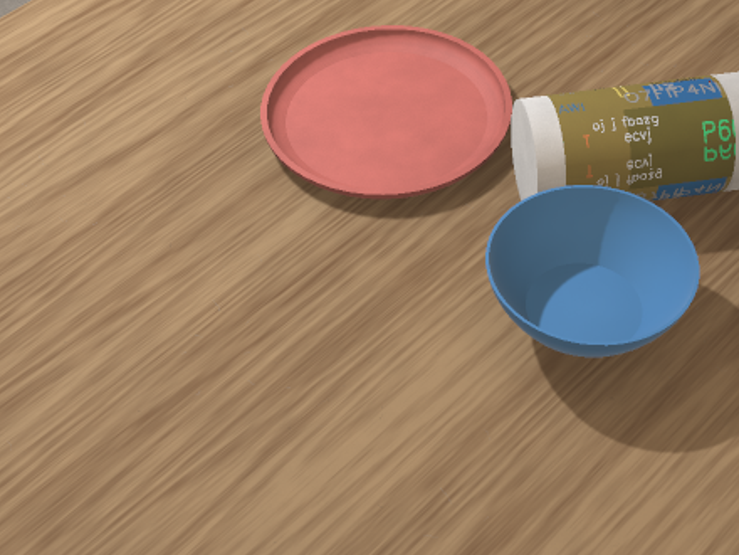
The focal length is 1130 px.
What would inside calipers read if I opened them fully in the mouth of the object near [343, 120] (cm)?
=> 14
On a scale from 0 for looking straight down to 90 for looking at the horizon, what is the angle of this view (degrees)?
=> 40
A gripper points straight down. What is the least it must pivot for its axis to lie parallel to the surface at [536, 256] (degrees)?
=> 37
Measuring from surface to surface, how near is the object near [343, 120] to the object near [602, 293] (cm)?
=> 6
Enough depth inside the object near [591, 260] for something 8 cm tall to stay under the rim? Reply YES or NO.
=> NO
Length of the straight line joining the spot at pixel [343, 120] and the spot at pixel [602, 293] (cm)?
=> 20
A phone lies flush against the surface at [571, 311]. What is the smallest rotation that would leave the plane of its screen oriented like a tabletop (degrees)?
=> 0
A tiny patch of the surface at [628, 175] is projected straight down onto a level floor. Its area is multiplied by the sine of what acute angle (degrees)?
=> 14
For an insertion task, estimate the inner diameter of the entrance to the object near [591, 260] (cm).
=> 10
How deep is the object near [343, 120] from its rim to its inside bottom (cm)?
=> 1
